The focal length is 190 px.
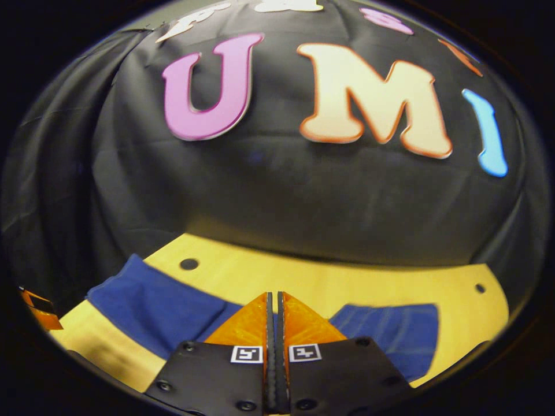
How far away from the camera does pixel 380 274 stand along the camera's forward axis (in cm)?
39.7

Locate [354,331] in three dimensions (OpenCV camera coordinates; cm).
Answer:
(12.8, 23.0, 22.5)

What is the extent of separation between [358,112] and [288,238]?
36.3 cm

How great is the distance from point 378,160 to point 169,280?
0.527 m

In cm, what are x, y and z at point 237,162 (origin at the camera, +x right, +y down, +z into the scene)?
(-8.7, -11.2, 38.9)

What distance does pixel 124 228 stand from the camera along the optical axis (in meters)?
0.552

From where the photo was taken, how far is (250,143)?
0.366 meters

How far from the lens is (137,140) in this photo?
0.397m

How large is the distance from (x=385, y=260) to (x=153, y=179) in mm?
689

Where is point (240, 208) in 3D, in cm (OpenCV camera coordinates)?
(-8.7, 0.1, 43.8)

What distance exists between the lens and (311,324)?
0.279 feet

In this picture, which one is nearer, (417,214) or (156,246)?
(417,214)

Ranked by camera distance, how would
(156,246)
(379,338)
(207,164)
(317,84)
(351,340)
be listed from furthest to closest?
(156,246), (207,164), (317,84), (379,338), (351,340)

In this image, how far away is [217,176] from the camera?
410 millimetres

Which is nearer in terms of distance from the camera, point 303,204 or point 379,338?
point 379,338

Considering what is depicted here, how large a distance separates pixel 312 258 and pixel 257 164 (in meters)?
0.300

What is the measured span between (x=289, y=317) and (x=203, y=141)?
0.419 m

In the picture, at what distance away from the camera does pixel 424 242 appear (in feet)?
1.202

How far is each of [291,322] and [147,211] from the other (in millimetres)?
600

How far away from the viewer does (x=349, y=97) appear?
29.5 cm

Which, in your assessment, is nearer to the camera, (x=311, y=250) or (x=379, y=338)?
(x=379, y=338)

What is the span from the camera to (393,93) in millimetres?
266

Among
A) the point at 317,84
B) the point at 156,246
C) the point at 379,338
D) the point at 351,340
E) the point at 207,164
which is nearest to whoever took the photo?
the point at 351,340
